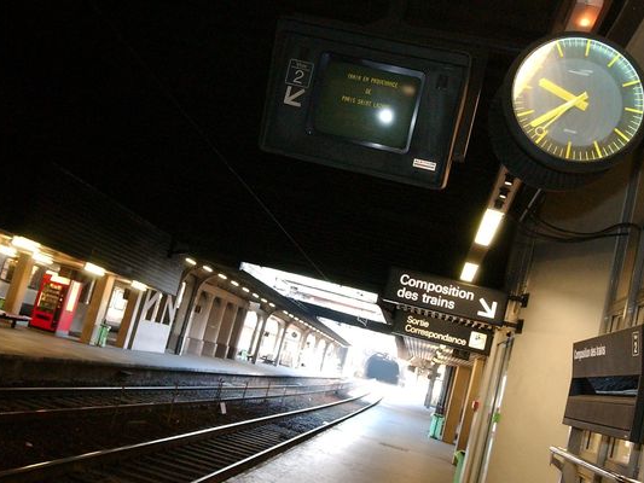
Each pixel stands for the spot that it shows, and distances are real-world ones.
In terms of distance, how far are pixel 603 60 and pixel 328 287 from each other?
91.3 feet

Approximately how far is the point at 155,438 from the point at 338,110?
8523 mm

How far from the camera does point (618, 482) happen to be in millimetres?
3167

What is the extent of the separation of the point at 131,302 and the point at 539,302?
60.0ft

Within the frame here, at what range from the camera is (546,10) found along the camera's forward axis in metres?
5.00

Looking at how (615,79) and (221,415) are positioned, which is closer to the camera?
(615,79)

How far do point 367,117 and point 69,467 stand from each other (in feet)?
18.2

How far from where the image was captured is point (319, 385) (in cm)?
4232

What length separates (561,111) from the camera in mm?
3058

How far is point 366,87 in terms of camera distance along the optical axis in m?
3.70

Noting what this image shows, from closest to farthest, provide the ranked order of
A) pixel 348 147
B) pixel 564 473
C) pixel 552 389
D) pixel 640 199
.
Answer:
1. pixel 348 147
2. pixel 564 473
3. pixel 640 199
4. pixel 552 389

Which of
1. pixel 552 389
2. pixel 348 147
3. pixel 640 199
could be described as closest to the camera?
pixel 348 147

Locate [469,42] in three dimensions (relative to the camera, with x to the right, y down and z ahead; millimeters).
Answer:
(787, -1062, 3623)

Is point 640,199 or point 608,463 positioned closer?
point 608,463

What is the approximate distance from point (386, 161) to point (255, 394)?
22.0 metres

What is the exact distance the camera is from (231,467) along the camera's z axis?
8.95 m

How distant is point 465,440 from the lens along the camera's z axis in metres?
17.3

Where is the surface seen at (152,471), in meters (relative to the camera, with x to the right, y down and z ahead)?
(-2.14, 2.91, 8.49)

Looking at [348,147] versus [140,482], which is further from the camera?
[140,482]

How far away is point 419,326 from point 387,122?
26.3 feet

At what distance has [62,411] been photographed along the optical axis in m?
10.3

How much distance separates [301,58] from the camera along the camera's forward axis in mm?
3698

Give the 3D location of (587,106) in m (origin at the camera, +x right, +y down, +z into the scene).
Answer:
(1.20, -0.61, 3.08)
